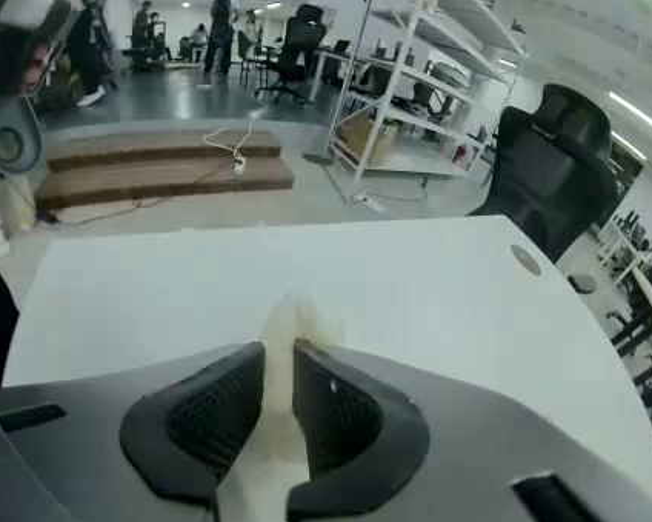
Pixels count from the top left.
Operator: How far from the camera would you say pixel (283, 108) is? Measure in millimetres.
Robot: Close to 2324mm.
Operator: Of pixel (85, 154) and the tabletop @ (237, 285), which is a longer way from the camera?
Robot: Pixel (85, 154), by depth.
Operator: I want to know how far the tabletop @ (237, 285) is from pixel (119, 188). Measure in millimetres.
Robot: Roughly 1514mm in a straight line.
Operator: Of pixel (322, 253) and pixel (119, 188), which has the smaller depth?
Robot: It's pixel (322, 253).
Operator: Quick check: how far is pixel (322, 253) from pixel (85, 154)? Measure in millimetres.
Robot: They're about 1903mm apart.
Operator: depth from camera for pixel (80, 219)
Measure in millimetres.
Robot: Looks like 879mm.
Operator: Camera distance of pixel (71, 279)? Measure in millimetres.
Robot: Roughly 92mm from the viewpoint.
Operator: In this picture, how far from the camera is pixel (237, 134)? Measure in millimetres.
Robot: Close to 1634mm.
